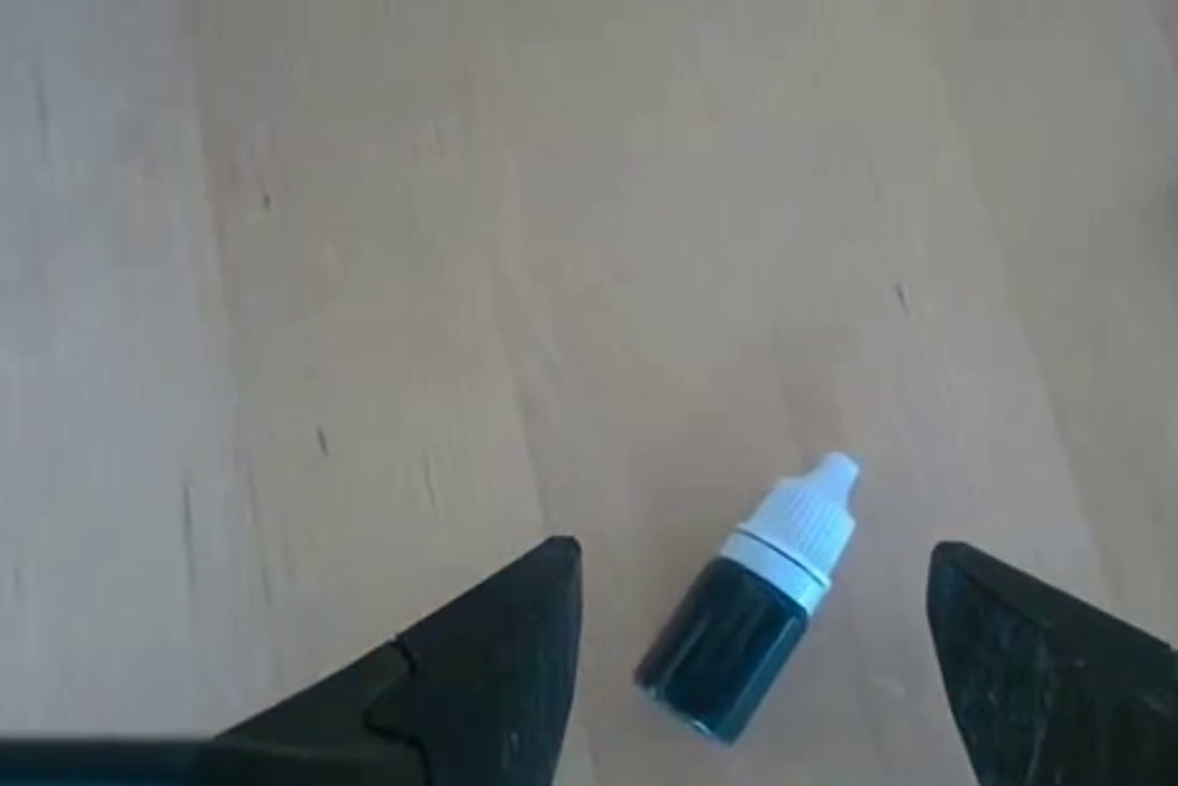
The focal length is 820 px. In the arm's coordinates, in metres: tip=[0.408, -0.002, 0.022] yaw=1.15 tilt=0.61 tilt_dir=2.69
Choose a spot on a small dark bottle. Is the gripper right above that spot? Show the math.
Small dark bottle: pixel (731, 633)
Going straight down, the gripper lands at: (753, 602)
Error right in the picture ≈ -0.004 m
Error up in the picture ≈ -0.004 m
Picture right, in the arm's axes = (cos(yaw), sin(yaw)) = (cos(1.15), sin(1.15)) = (0.408, 0.913)
Picture up, in the arm's axes = (-sin(yaw), cos(yaw)) = (-0.913, 0.408)
Move = error right · picture right + error up · picture up = -0.004 · (0.408, 0.913) + (-0.004) · (-0.913, 0.408) = (0.002, -0.005) m
Goal = tip + move = (0.408, -0.002) + (0.002, -0.005) = (0.410, -0.007) m
Distance to move = √(0.002² + (-0.005)²) = 0.005 m
Lined up (within 0.02 m)? 0.005 < 0.02, so yes
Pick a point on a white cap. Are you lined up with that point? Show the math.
White cap: pixel (789, 542)
Going straight down, the gripper lands at: (753, 602)
Error right in the picture ≈ 0.006 m
Error up in the picture ≈ 0.009 m
Picture right, in the arm's axes = (cos(yaw), sin(yaw)) = (cos(1.15), sin(1.15)) = (0.408, 0.913)
Picture up, in the arm's axes = (-sin(yaw), cos(yaw)) = (-0.913, 0.408)
Move = error right · picture right + error up · picture up = 0.006 · (0.408, 0.913) + 0.009 · (-0.913, 0.408) = (-0.006, 0.009) m
Goal = tip + move = (0.408, -0.002) + (-0.006, 0.009) = (0.402, 0.007) m
Distance to move = √((-0.006)² + 0.009²) = 0.011 m
Lined up (within 0.02 m)? 0.011 < 0.02, so yes
